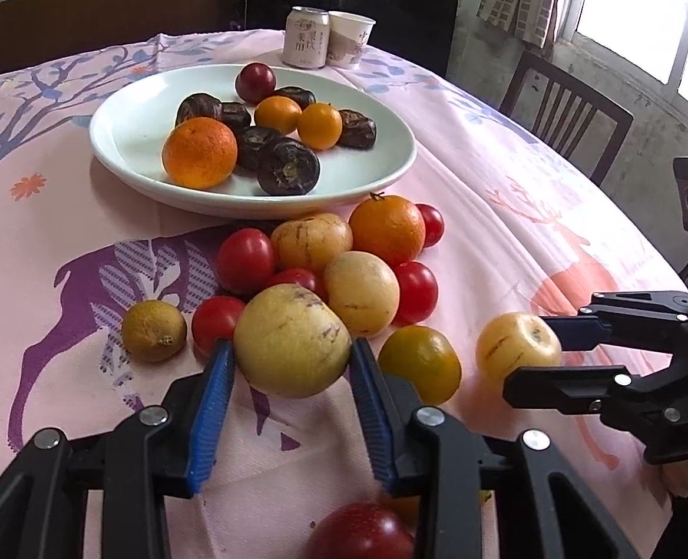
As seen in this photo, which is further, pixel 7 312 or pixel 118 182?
pixel 118 182

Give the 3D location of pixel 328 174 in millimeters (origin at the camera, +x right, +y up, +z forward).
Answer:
(-10, 77, 259)

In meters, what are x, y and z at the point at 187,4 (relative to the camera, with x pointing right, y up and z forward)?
(-0.469, 0.883, 0.830)

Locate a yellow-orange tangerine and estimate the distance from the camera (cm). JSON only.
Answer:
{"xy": [420, 363], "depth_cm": 14.0}

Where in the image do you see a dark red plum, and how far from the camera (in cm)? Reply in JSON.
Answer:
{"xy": [255, 82], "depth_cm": 29.9}

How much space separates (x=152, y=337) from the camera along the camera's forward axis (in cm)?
13.0

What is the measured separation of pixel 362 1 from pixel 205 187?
4.258 feet

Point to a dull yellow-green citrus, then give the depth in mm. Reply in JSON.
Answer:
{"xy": [154, 331], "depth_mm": 131}

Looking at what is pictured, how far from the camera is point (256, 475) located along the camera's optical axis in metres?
0.123

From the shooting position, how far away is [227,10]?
0.916 metres

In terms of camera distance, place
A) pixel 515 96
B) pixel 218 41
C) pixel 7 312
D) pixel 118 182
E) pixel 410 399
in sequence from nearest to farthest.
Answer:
pixel 410 399, pixel 7 312, pixel 118 182, pixel 218 41, pixel 515 96

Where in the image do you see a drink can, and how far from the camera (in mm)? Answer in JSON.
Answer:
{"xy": [306, 37], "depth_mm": 423}

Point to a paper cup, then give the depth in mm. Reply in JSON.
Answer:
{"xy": [351, 39], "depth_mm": 449}

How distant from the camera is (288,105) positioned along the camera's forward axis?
0.854ft

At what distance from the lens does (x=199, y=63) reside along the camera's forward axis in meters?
0.405

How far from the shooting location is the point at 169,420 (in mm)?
73

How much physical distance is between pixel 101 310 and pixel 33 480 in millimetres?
124

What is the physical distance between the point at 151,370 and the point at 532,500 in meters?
0.149

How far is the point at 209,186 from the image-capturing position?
0.671 ft

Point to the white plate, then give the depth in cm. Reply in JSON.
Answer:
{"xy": [131, 147], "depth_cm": 22.6}

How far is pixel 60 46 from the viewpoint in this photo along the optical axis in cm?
67.0

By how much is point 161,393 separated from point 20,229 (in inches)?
6.09

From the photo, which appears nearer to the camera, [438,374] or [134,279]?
[438,374]
